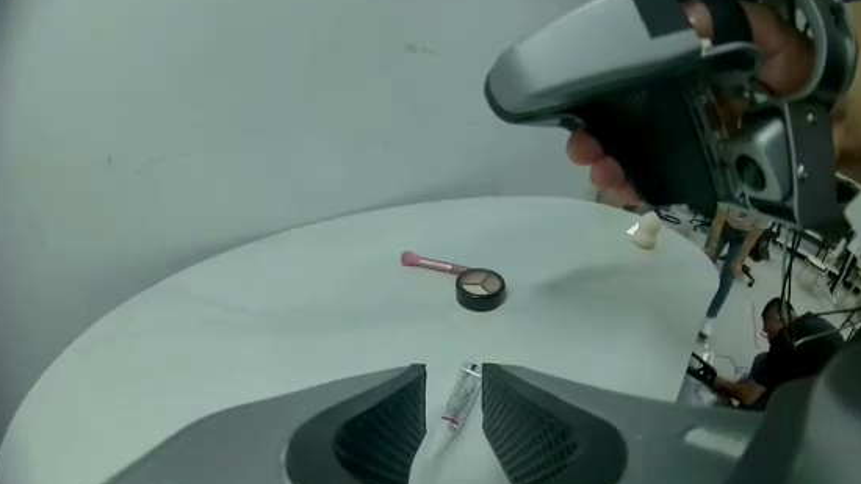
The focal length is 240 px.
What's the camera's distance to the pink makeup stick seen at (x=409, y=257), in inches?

11.3 in.

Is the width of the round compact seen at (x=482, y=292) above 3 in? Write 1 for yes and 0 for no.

0

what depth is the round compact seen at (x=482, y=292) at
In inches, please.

8.3 in.

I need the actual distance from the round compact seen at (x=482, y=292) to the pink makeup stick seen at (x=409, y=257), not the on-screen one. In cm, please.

11.7 cm.

